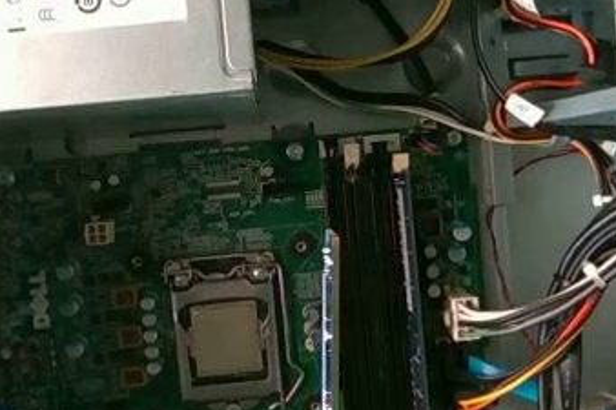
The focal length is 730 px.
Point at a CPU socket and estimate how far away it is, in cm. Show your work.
Position in the image: (226, 296)
Opposite edges: (221, 255), (235, 401)
Size in the image = √((235 − 221)² + (401 − 255)²) = 147 px
True size ≈ 6.6 cm
Distance from the camera = focal length × true size / size in the image = 730 × 6.6 / 147 = 32.8 cm
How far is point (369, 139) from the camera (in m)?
0.326
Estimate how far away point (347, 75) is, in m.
0.331
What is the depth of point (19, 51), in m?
0.185
